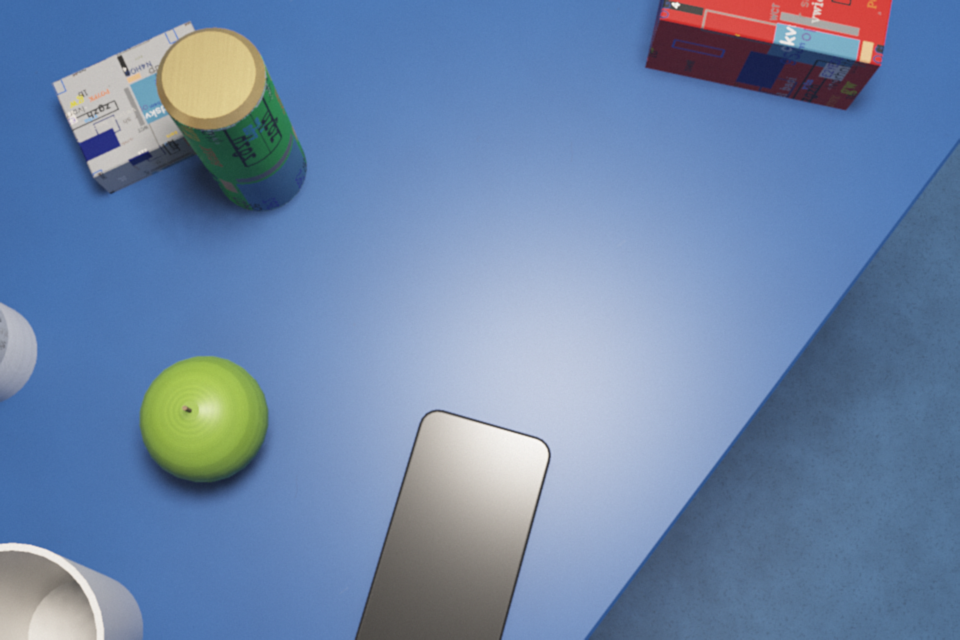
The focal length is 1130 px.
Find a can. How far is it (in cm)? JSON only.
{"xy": [232, 117], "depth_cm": 53.9}
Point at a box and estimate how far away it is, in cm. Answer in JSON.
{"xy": [124, 114], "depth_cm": 64.9}
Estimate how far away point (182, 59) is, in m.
0.544
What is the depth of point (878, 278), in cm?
141.4
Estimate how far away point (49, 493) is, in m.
0.633
